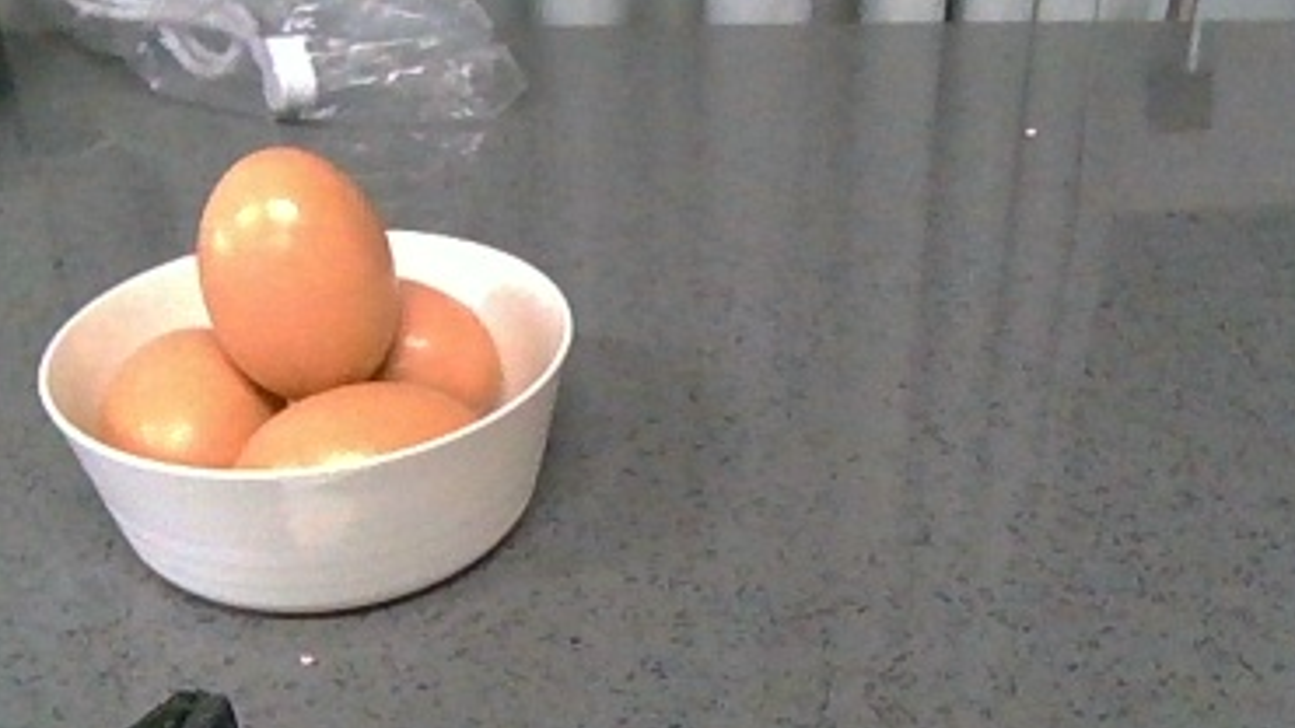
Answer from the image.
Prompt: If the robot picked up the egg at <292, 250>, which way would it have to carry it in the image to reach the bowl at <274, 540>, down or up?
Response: down

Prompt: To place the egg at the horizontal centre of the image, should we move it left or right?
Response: right

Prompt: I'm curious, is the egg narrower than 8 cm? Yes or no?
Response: yes

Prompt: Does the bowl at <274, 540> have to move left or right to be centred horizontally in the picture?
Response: right

